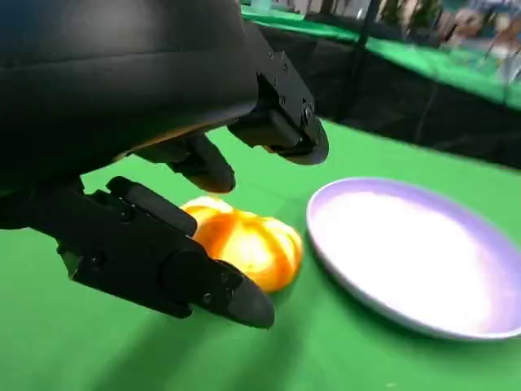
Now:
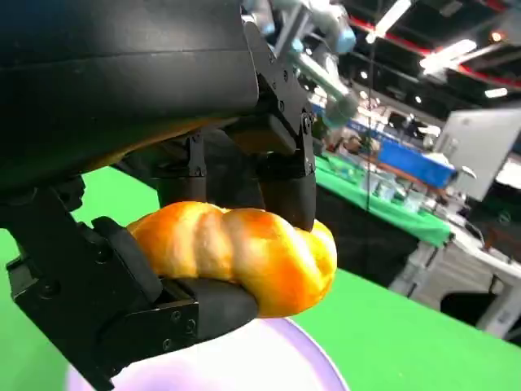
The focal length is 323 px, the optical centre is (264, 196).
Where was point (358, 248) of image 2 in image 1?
[494, 147]
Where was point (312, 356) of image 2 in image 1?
[476, 233]
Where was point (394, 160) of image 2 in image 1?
out of view
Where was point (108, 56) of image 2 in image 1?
on the gripper
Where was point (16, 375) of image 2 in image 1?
hidden
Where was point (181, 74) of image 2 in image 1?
moved
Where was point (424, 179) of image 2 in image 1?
out of view
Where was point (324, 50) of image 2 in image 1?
out of view
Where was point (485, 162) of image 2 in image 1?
out of view
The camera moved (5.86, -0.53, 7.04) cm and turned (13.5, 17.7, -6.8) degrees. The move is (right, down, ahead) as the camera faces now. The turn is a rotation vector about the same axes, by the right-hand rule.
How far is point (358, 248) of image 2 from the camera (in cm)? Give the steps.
Match in image 1: (494, 147)
Lens distortion: small
Corrected for the turn = (494, 147) rotated by (-13.5, -17.7, 6.8) degrees = (367, 244)
Shift in x = 367 − 358 = 9 px, too small to triangulate
Depth ≈ 101.6 cm
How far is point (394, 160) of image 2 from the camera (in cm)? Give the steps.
Match in image 1: out of view, so can't triangulate
Depth ≈ 101.4 cm
